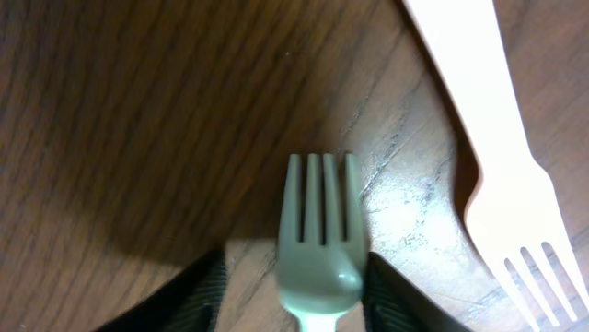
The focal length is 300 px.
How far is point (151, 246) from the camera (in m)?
0.093
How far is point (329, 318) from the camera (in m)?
0.085
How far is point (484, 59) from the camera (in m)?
0.073
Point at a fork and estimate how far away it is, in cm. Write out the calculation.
Position in the image: (319, 267)
Endpoints: (278, 243), (366, 243)
Apparent span = 366 − 278 = 88 px
Physical span ≈ 2.5 cm
Distance from the camera = focal length × physical span / apparent span = 300 × 2.5 / 88 = 8.5 cm
